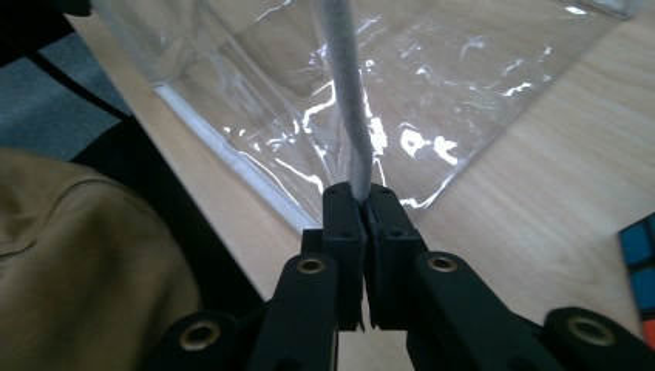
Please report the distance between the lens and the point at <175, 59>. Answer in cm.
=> Roughly 26.1cm.
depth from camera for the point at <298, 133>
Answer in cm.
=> The camera is 20.8cm from the point at <298, 133>.
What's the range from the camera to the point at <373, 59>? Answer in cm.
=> The depth is 22.7cm.
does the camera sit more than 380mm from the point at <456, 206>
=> no
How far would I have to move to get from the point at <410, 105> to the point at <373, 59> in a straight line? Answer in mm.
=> That's roughly 47mm.
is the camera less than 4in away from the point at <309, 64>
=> no
